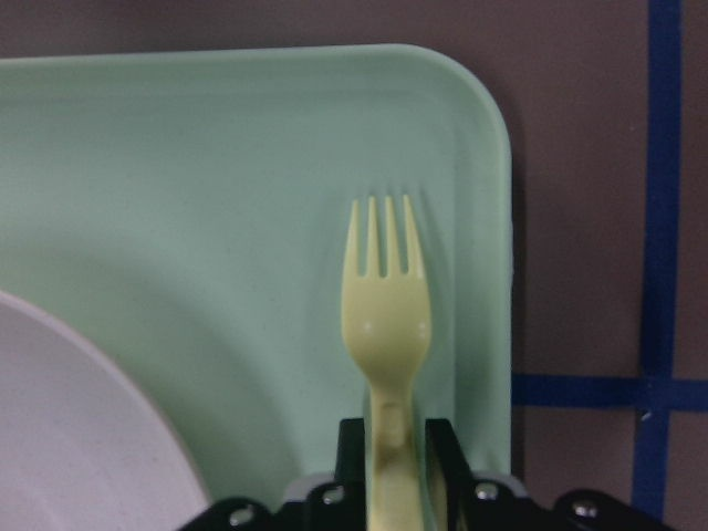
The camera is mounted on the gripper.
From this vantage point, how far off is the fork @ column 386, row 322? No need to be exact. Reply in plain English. About 15 cm from the camera.
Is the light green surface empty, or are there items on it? The light green surface has items on it.
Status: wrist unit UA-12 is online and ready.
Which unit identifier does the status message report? UA-12
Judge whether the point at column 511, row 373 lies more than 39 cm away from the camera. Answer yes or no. no
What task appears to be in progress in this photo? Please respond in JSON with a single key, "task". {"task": "picking up or placing a yellow fork on a green tray"}
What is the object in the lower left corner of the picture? It is a round, pale pinkish dish, only part of which is in view.
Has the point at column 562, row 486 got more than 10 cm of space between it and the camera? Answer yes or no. yes
